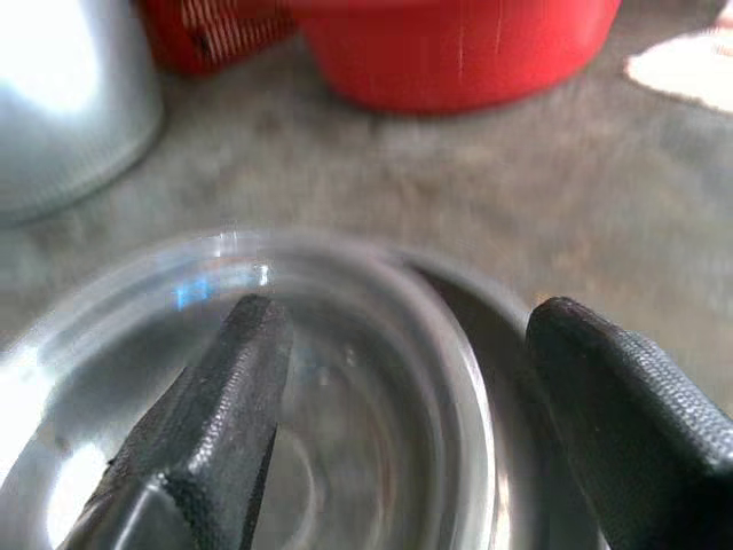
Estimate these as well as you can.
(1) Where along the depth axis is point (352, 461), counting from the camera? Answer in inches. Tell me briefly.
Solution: Looking through the camera, point (352, 461) is about 6.3 inches away.
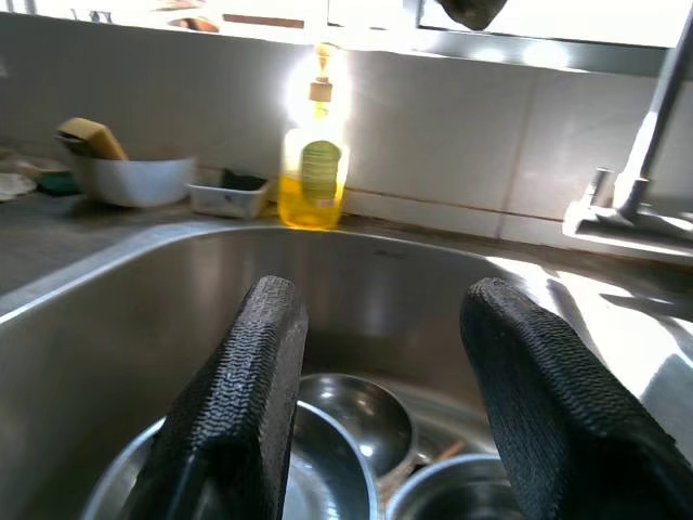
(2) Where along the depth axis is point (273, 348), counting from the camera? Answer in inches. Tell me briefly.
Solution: Looking through the camera, point (273, 348) is about 2.7 inches away.
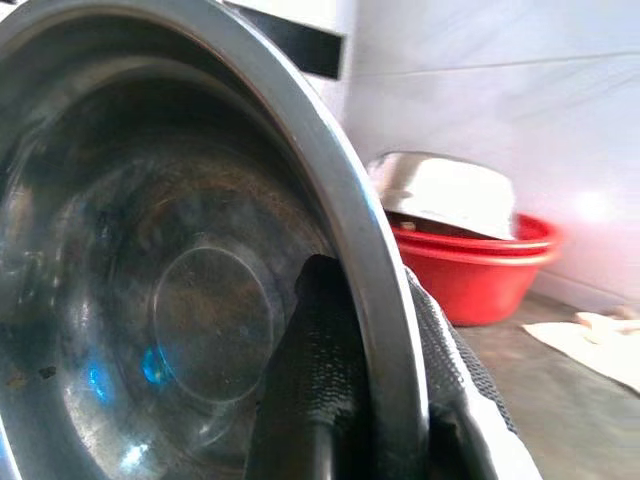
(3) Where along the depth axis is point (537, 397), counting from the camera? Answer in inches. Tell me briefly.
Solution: Looking through the camera, point (537, 397) is about 13.0 inches away.
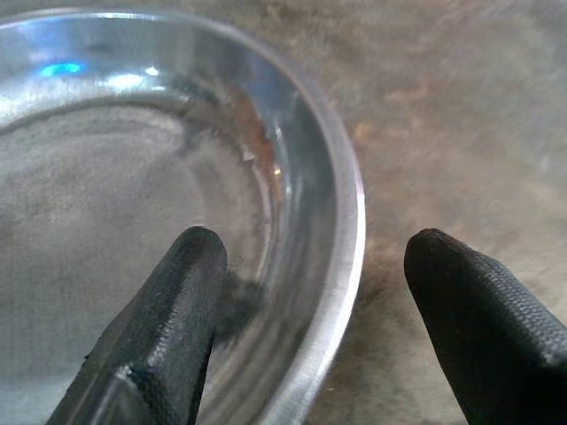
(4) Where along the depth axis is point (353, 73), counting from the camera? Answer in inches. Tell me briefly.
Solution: Looking through the camera, point (353, 73) is about 7.0 inches away.
